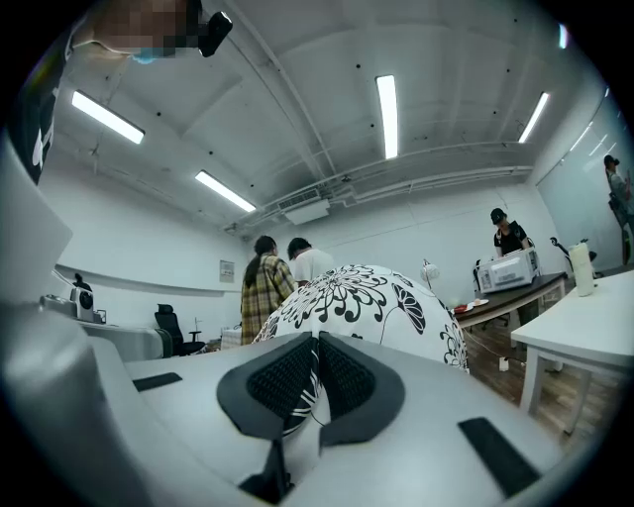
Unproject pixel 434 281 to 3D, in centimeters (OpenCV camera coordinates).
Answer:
(219.4, 45.5, 231.5)

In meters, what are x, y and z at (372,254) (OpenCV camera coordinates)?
(1.151, -0.043, 2.887)

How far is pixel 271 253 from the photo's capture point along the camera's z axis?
1275 millimetres

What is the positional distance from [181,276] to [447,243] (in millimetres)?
5207

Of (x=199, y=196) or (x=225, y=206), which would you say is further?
(x=225, y=206)

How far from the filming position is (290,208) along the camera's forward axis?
294.5 centimetres

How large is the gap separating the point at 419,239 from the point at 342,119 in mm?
2575

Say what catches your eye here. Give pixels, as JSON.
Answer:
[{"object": "cushion", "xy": [369, 296]}]

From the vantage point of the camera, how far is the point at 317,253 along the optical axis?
136.3 centimetres

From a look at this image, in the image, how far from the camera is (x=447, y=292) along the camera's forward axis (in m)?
2.171

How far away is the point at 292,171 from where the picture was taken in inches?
105.79

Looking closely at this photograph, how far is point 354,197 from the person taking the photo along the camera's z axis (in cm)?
268.6

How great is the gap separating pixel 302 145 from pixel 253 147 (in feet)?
2.694

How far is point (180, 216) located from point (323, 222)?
3196 millimetres

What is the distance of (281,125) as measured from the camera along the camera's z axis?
1.738 metres

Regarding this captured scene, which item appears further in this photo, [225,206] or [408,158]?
[225,206]

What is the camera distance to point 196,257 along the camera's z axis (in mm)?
2703
